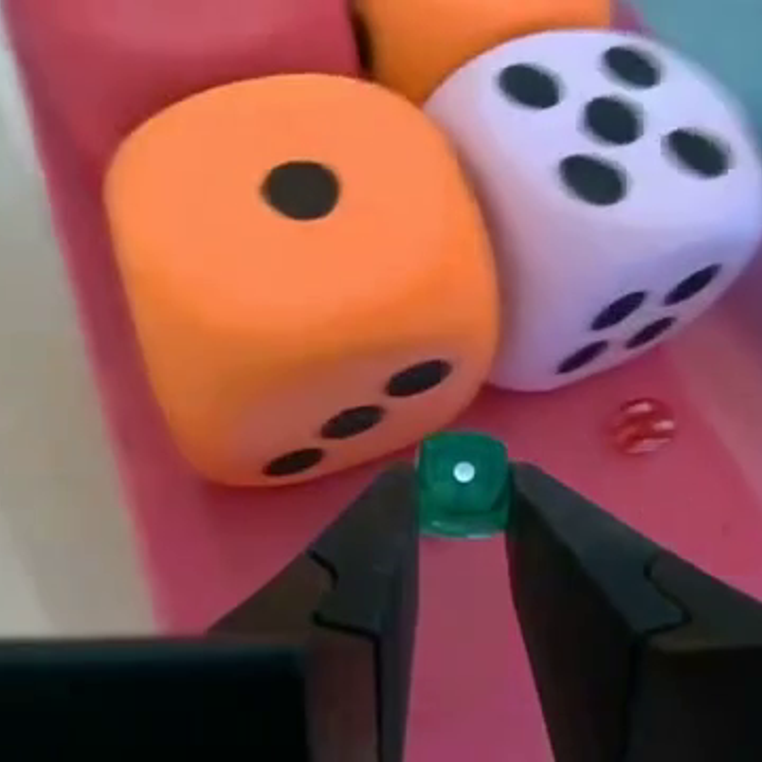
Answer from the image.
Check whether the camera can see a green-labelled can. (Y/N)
N
Give a pixel on an orange die, and its distance along the optical axis in metres.
<301, 276>, 0.139 m
Point to the pale pink die, then give the depth in metres.
<608, 202>, 0.161 m
Point to a tiny red bead, then give the depth in metres.
<642, 426>, 0.221 m
